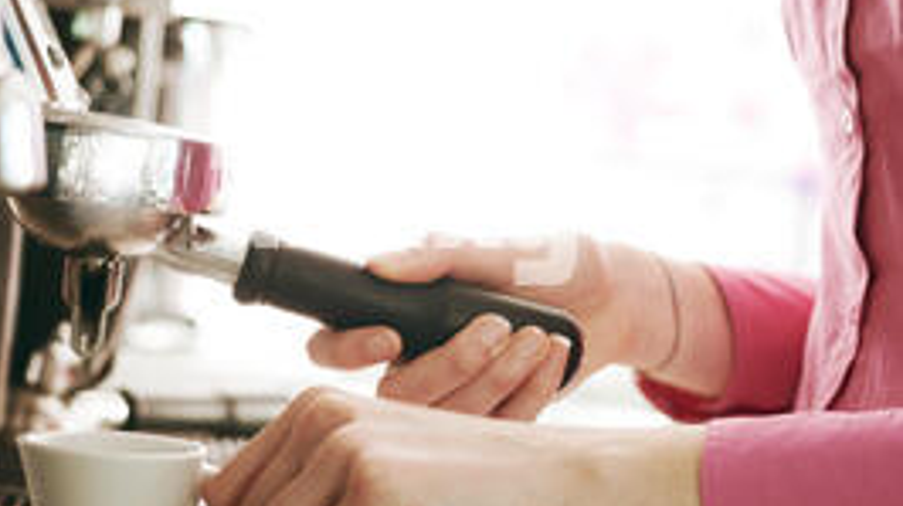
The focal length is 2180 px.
is the black rubber grip closer than 50 cm to the camera
A) No B) Yes
A) No
Which object lies further away from the lens, the spot at pixel (880, 1) or the spot at pixel (765, 310)?
A) the spot at pixel (765, 310) B) the spot at pixel (880, 1)
A) the spot at pixel (765, 310)
What's the as-the-crow-flies distance from the portafilter at pixel (168, 225) to the black rubber grip at pixel (385, 300)?
A) 10 cm B) 14 cm C) 21 cm D) 30 cm
A) 10 cm
Say how far the spot at pixel (870, 432) is from the spot at pixel (765, 310).
A) 92 cm B) 51 cm C) 28 cm
C) 28 cm
Give the depth of the portafilter relative to the camera.
A) 73 cm B) 41 cm
A) 73 cm
I'd like the distance from the camera to the spot at pixel (361, 500).
A) 139 cm B) 66 cm
B) 66 cm
Could you check if the spot at pixel (870, 432) is closer to the camera than 100 cm?
A) Yes B) No
A) Yes
What's the distance between the spot at pixel (361, 500) and the spot at pixel (880, 1)?
A) 29 cm B) 57 cm C) 7 cm D) 15 cm
A) 29 cm
